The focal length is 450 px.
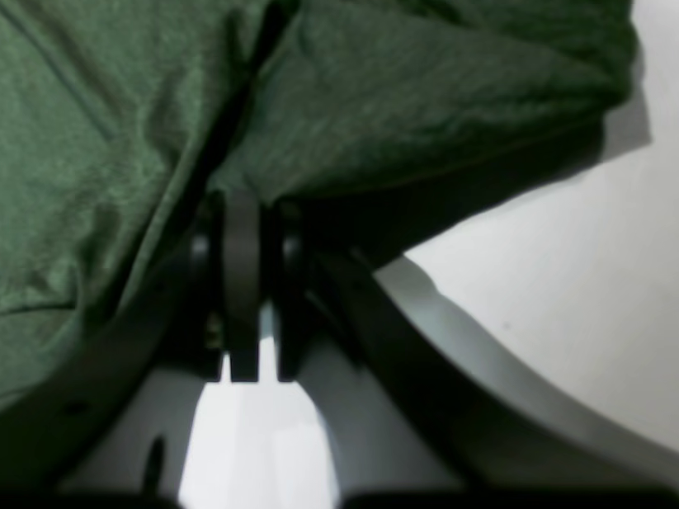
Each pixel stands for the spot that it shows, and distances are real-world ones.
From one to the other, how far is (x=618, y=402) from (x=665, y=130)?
0.060 meters

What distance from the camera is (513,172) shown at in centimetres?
11.5

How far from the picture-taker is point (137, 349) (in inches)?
2.59

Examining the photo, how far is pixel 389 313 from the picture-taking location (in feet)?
0.253

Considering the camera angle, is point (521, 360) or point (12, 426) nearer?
point (12, 426)

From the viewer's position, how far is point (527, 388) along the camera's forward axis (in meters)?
0.114

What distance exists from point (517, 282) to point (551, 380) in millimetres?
24

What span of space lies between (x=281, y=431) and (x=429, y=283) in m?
0.067

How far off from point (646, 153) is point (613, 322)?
38 mm

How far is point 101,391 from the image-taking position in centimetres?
5.7

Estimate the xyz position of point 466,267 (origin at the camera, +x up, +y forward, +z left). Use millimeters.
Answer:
(-3, 121, -32)

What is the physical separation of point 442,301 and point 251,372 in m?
0.054

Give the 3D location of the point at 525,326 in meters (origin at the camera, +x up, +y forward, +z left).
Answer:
(-0.017, 0.115, -0.044)

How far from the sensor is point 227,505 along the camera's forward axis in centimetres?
14.9

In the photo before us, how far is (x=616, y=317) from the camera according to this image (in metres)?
0.107

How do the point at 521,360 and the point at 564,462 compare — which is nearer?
the point at 564,462

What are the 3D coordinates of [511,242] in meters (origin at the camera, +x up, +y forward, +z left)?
(0.003, 0.118, -0.042)

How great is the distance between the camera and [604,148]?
0.111 m

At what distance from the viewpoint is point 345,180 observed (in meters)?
0.115
